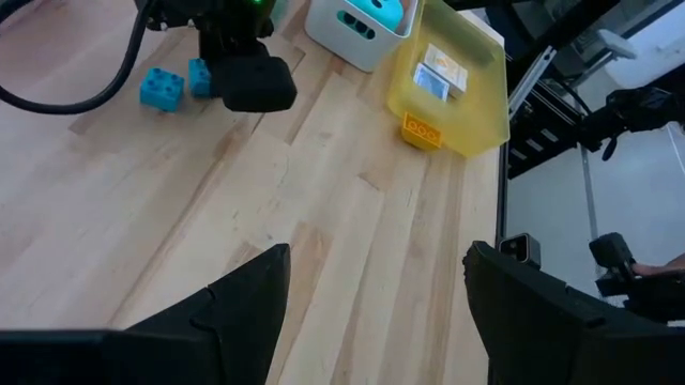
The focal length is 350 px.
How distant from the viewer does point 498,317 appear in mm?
84

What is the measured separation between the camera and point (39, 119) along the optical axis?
11.50 inches

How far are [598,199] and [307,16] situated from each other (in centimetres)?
294.6

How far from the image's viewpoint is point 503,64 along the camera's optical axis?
611mm

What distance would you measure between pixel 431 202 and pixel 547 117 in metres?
0.469

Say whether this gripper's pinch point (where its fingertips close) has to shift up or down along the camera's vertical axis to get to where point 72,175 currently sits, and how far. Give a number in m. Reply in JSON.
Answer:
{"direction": "up", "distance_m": 0.036}

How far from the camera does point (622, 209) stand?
2726 mm

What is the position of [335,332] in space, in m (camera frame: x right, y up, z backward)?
(-0.010, -0.132, -0.335)

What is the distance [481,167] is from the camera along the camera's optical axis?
1.842ft

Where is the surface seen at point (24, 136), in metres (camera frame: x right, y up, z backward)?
(-0.264, 0.049, -0.282)

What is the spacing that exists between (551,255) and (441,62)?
1914 mm

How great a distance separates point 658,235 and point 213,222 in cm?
366.8

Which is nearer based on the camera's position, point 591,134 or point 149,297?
point 149,297

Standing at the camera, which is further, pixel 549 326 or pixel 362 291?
pixel 362 291

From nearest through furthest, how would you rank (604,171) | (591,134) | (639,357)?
(639,357) < (591,134) < (604,171)

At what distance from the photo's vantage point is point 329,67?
1.606ft

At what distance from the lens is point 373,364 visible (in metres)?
0.340

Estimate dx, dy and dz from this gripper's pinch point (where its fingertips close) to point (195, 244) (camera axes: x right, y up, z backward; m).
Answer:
(-0.144, -0.024, -0.199)

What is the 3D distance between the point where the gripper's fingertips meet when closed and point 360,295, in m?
0.268

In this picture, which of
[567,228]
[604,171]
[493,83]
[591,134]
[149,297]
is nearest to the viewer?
[149,297]

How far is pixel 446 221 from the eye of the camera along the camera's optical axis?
1.546ft

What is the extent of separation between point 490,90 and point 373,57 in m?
0.233

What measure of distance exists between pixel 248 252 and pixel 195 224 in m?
0.055

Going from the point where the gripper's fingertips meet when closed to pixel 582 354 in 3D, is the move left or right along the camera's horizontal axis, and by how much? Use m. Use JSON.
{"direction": "right", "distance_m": 0.030}

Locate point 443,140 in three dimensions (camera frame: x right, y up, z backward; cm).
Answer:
(15.0, 8.4, -53.1)

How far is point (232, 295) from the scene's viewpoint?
71 millimetres

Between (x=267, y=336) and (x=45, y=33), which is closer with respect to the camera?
(x=267, y=336)
